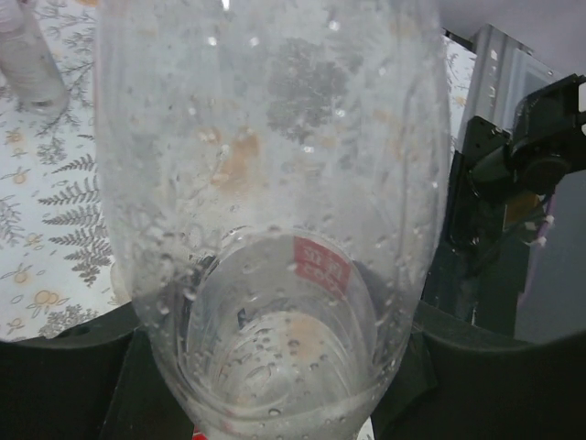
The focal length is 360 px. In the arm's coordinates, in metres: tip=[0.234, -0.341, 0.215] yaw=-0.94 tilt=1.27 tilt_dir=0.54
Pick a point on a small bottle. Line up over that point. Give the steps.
Small bottle: pixel (27, 63)
Going straight down, the gripper lands at: (225, 320)
Gap right in the image: about -0.177 m
Gap up in the image: about 0.180 m
Image right, in the arm's axes = (cos(yaw), sin(yaw)) = (cos(-0.94), sin(-0.94)) = (0.590, -0.808)
Image up, in the arm's axes = (-sin(yaw), cos(yaw)) = (0.808, 0.590)
Move = gap right * image right + gap up * image up = -0.177 * (0.590, -0.808) + 0.180 * (0.808, 0.590) = (0.041, 0.249) m
New position = tip + move = (0.234, -0.341) + (0.041, 0.249) = (0.275, -0.092) m
Distance to move = sqrt(0.041^2 + 0.249^2) = 0.252 m
Lined up before moving (within 0.02 m)? 0.252 >= 0.02, so no
